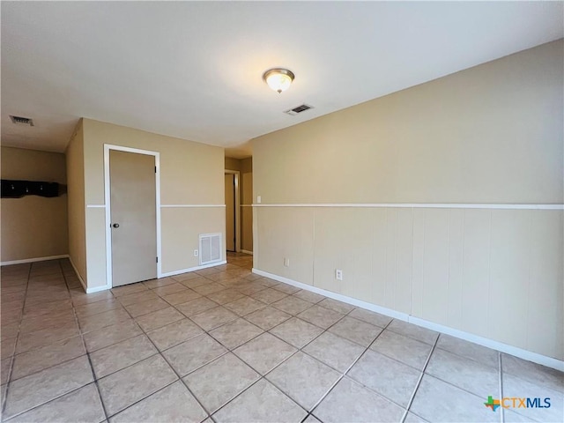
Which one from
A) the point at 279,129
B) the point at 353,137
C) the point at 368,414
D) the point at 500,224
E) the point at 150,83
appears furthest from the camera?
the point at 279,129

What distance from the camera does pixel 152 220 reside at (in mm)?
3859

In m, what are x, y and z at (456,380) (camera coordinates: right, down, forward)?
(1.24, 1.20, 1.65)

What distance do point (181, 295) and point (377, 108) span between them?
11.2 feet

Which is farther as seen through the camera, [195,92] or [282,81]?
[195,92]

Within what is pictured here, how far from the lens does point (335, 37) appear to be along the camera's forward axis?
1688 millimetres

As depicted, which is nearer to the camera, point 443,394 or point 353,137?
point 443,394

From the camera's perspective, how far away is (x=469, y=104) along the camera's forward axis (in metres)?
2.07

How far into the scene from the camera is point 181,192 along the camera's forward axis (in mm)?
4215

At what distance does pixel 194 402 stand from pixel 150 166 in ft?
11.3

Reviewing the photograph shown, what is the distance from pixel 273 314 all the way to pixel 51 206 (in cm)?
607

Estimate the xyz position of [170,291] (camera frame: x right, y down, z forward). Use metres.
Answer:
(-1.60, 1.15, 3.34)

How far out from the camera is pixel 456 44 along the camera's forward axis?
69.2 inches

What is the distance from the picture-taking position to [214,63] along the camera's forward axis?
6.50 feet

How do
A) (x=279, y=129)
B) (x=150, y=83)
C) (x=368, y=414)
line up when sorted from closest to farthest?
1. (x=368, y=414)
2. (x=150, y=83)
3. (x=279, y=129)

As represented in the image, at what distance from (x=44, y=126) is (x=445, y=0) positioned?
5133mm

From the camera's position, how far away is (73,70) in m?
2.07

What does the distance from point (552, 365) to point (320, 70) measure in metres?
2.99

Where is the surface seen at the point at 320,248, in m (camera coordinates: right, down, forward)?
(0.53, 0.52, 3.23)

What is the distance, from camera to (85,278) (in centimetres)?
334

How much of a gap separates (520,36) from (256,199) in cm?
354

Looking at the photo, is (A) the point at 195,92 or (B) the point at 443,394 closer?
(B) the point at 443,394

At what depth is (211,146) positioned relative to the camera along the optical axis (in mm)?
4645
